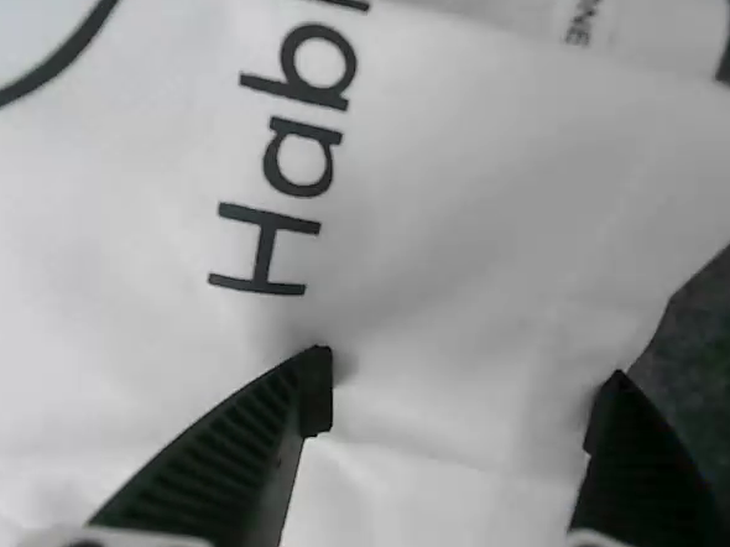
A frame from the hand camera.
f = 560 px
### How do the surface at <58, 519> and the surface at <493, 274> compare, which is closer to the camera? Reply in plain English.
Checking the surface at <58, 519> against the surface at <493, 274>, the one with less depth is the surface at <493, 274>.

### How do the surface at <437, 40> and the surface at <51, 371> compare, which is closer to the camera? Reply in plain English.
Checking the surface at <437, 40> against the surface at <51, 371>, the one with less depth is the surface at <437, 40>.

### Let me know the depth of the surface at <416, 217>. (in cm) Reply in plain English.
The distance from the camera to the surface at <416, 217> is 14.2 centimetres.

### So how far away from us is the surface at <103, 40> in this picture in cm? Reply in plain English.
The z-distance from the camera to the surface at <103, 40> is 13.2 centimetres.

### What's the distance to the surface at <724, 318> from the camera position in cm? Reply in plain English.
The camera is separated from the surface at <724, 318> by 13.2 centimetres.

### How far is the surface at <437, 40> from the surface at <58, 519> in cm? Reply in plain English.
Taking depth into account, the surface at <437, 40> and the surface at <58, 519> are 17.6 centimetres apart.

